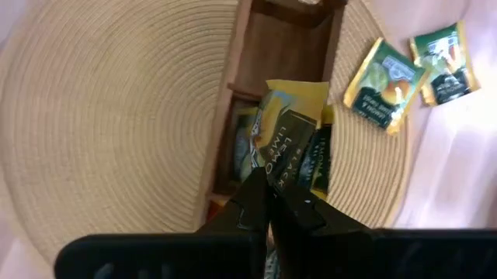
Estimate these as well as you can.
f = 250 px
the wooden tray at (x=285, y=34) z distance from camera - 8.7 in
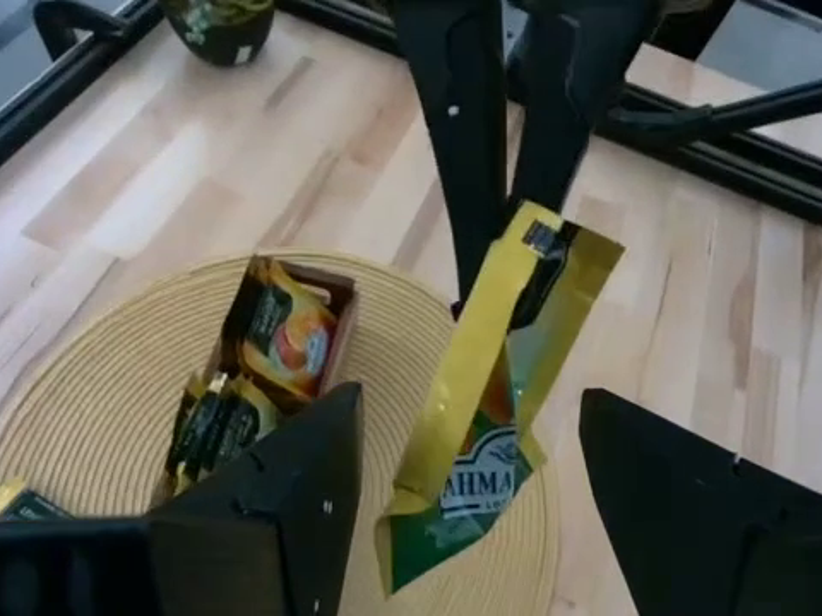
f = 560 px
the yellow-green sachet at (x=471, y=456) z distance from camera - 4.1 in
